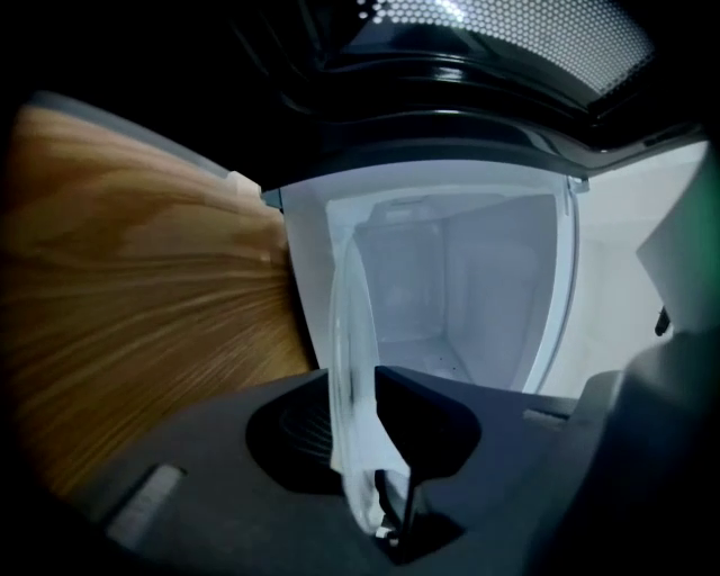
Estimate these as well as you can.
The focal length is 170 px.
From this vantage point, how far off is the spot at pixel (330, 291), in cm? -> About 11 centimeters
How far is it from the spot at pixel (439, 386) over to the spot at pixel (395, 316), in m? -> About 0.33 meters
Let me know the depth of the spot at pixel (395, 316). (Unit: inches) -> About 15 inches
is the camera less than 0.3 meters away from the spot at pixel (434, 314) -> No
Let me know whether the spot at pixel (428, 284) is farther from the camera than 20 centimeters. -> Yes
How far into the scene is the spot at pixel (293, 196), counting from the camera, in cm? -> About 10 centimeters
